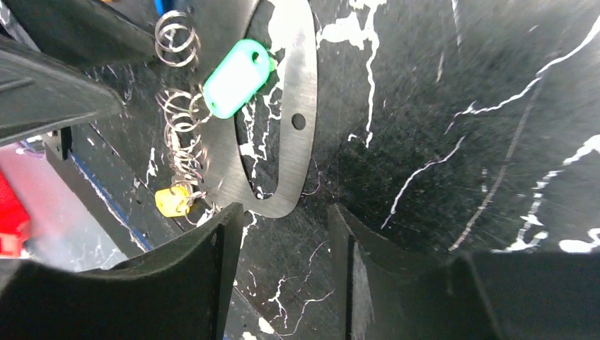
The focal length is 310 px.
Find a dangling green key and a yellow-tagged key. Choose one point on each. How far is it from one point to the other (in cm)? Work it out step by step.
Dangling green key: at (240, 74), depth ≈ 15.1 cm
Yellow-tagged key: at (171, 201), depth ≈ 23.4 cm
Difference in the image plane ≈ 9.9 cm
Depth difference = 23.4 − 15.1 = 8.3 cm
Total distance = √(difference in the image plane² + depth difference²) = √(9.9² + 8.3²) = 12.9 cm
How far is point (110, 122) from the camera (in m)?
0.26
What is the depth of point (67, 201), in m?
0.40
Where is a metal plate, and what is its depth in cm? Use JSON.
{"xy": [226, 184], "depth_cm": 19.4}
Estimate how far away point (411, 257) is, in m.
0.08
